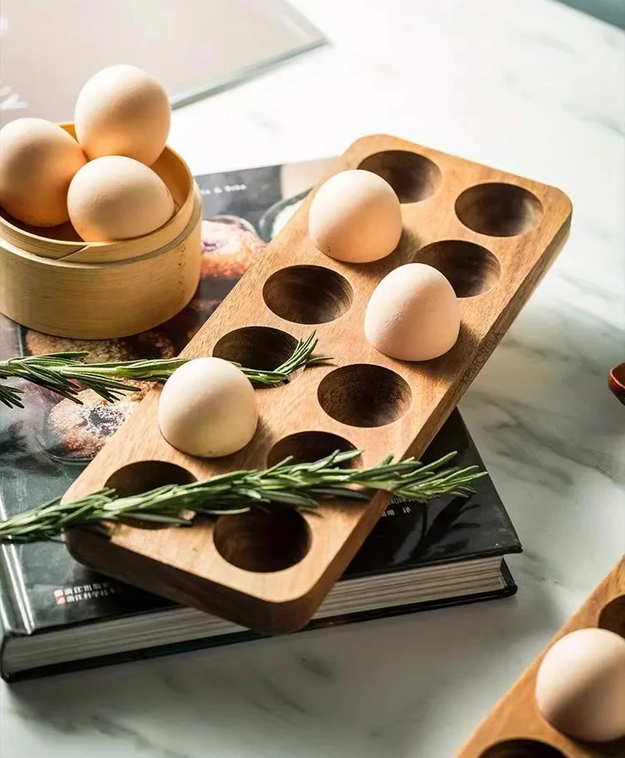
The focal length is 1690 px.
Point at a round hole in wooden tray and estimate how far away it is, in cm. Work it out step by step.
Position in the image: (262, 539)
Edge pixels: (213, 540), (311, 538)
Span in pixels = sqrt((311 - 213)^2 + (540 - 538)^2) = 98 px
True span ≈ 4.3 cm
Distance = focal length * true span / span in pixels = 1690 * 4.3 / 98 = 74.2 cm
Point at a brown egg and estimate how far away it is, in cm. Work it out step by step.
Position in the image: (117, 200)
Edge pixels: (67, 201), (172, 199)
Span in pixels = sqrt((172 - 67)^2 + (201 - 199)^2) = 105 px
True span ≈ 5.0 cm
Distance = focal length * true span / span in pixels = 1690 * 5.0 / 105 = 80.5 cm
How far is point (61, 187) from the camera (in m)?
0.819
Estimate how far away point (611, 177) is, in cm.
103.8
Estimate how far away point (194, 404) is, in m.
0.732
